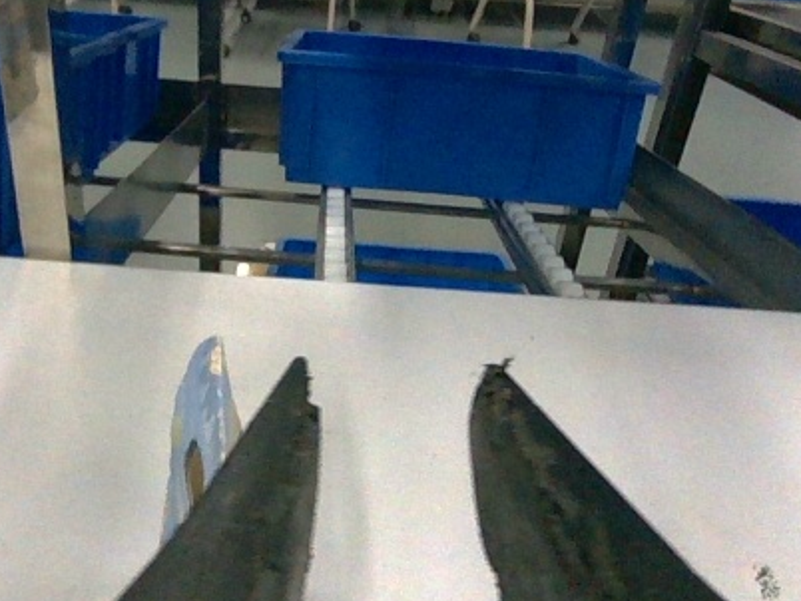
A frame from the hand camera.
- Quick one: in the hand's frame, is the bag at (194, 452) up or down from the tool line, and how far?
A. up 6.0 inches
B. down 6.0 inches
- B. down 6.0 inches
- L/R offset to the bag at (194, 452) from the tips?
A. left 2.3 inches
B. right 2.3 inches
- A. left 2.3 inches
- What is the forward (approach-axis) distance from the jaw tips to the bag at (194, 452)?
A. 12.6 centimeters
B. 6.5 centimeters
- A. 12.6 centimeters
